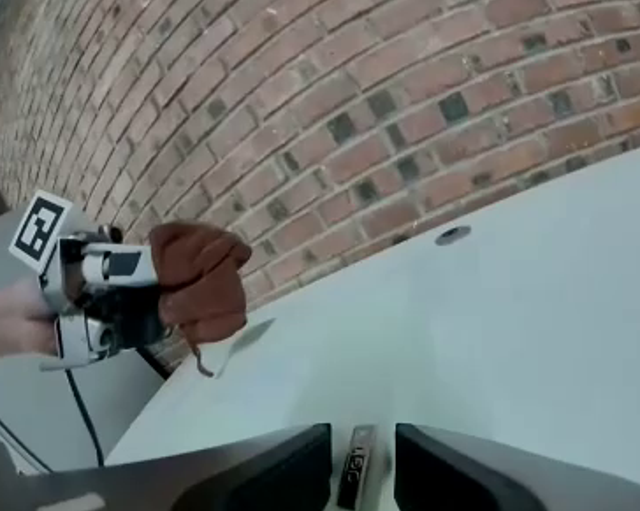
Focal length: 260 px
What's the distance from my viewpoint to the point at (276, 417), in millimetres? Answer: Roughly 254 millimetres from the viewpoint.
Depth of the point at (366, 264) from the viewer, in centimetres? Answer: About 48.6 centimetres.
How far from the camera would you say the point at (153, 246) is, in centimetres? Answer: Roughly 21.1 centimetres.
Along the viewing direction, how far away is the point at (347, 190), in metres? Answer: Estimated at 0.492 metres.
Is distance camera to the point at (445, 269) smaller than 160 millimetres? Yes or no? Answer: no
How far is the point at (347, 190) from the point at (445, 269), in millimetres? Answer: Around 254 millimetres.
